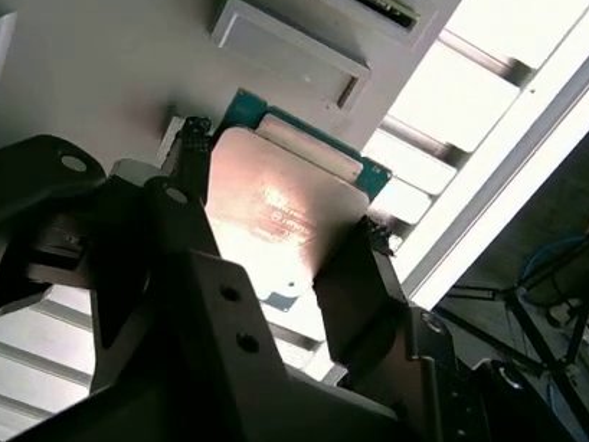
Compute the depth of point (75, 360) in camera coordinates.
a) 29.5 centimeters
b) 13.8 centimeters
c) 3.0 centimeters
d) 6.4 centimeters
a
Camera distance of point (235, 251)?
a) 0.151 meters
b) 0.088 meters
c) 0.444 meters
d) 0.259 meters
a
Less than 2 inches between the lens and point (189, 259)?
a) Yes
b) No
b
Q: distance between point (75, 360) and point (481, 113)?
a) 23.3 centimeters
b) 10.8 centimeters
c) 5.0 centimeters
a
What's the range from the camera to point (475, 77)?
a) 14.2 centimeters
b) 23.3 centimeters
b
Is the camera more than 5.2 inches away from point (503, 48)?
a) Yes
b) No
a
